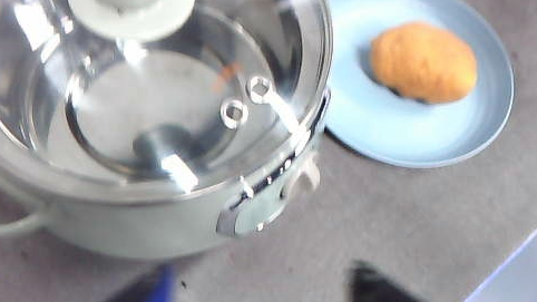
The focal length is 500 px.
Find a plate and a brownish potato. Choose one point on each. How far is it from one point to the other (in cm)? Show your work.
Plate: pixel (402, 132), depth: about 45.4 cm
Brownish potato: pixel (420, 59), depth: about 43.2 cm
Gap in the image plane: about 6.0 cm
Depth gap = 45.4 - 43.2 = 2.2 cm
Distance = sqrt(gap in the image plane^2 + depth gap^2) = sqrt(6.0^2 + 2.2^2) = 6.4 cm
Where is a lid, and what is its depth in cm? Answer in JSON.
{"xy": [162, 91], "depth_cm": 34.3}
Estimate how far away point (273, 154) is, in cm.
29.5
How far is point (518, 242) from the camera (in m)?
0.43
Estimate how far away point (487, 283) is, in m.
0.41
